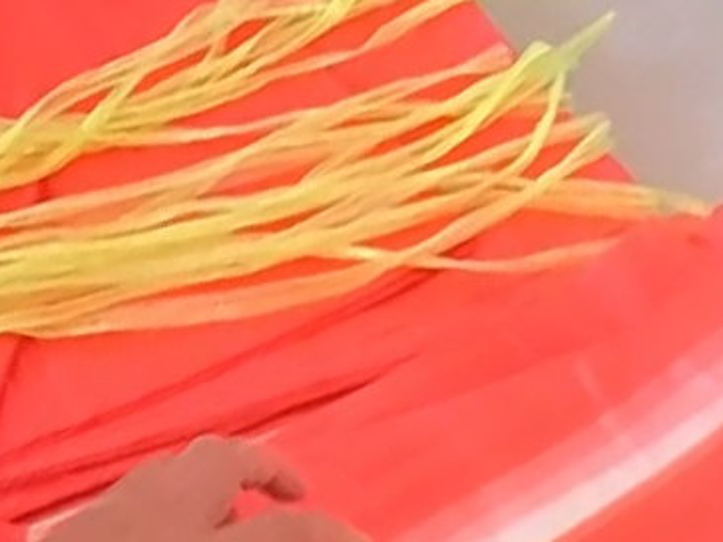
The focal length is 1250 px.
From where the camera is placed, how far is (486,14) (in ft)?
2.487

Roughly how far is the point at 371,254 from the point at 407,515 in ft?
0.537

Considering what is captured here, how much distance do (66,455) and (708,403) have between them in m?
0.274

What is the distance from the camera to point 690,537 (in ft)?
1.679

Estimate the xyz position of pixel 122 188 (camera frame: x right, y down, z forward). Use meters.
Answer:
(-0.125, -0.043, 0.641)

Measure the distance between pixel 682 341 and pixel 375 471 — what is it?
0.458 ft

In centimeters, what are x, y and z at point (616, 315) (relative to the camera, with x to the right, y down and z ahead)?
(10.9, 2.0, 57.6)

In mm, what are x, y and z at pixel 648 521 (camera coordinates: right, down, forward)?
(110, 99, 516)

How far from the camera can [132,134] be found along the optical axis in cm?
67.8

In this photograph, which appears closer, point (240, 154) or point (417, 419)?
point (417, 419)

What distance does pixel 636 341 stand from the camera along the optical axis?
1.840ft

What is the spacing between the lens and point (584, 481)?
0.525 metres

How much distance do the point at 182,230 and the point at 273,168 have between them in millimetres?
63

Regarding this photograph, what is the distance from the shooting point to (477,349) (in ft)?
1.948

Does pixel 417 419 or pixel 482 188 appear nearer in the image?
pixel 417 419

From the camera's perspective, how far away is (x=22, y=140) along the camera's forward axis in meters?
0.635

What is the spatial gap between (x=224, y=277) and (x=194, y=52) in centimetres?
16.5

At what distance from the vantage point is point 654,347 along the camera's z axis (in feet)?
1.822

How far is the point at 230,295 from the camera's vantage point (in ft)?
2.010

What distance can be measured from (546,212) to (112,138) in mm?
231
